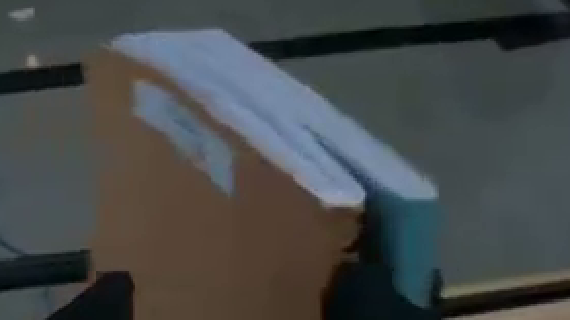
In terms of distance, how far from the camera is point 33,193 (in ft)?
4.438

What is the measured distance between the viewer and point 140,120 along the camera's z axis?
132mm

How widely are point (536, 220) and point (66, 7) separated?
49.87 inches

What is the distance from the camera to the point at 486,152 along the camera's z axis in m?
1.663

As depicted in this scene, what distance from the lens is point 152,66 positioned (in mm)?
126

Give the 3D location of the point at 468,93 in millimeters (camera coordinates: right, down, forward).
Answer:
(448, -166, 1777)

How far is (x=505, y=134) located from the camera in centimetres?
170.6

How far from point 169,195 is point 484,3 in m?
2.023

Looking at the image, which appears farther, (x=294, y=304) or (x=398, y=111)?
(x=398, y=111)

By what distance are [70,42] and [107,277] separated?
1.675m

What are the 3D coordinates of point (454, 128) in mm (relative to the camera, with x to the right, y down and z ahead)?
(395, -75, 1693)

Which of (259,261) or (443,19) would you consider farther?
(443,19)

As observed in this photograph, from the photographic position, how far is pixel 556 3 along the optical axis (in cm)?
207.6

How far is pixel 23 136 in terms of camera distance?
56.72 inches

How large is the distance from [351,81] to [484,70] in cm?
35.9

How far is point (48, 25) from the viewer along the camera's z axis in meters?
1.681

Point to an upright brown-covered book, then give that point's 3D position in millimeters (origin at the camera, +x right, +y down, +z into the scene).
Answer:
(222, 263), at (-12, 19, 123)

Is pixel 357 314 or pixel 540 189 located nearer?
pixel 357 314
